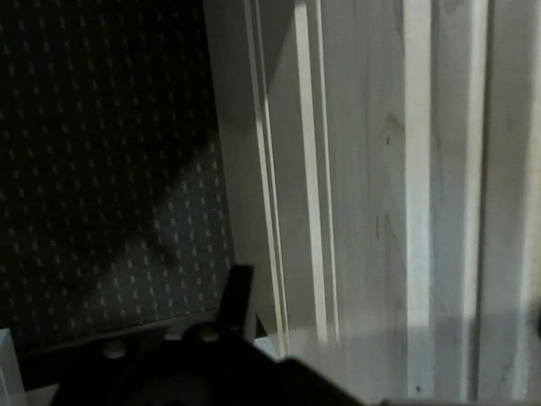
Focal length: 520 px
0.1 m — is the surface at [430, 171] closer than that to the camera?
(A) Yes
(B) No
B
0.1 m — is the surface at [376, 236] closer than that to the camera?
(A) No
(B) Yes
A
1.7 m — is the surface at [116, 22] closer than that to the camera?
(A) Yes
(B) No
A
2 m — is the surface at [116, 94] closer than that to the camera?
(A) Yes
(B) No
A
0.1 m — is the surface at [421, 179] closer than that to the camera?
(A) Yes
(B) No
B
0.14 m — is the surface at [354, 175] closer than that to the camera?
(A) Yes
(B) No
B
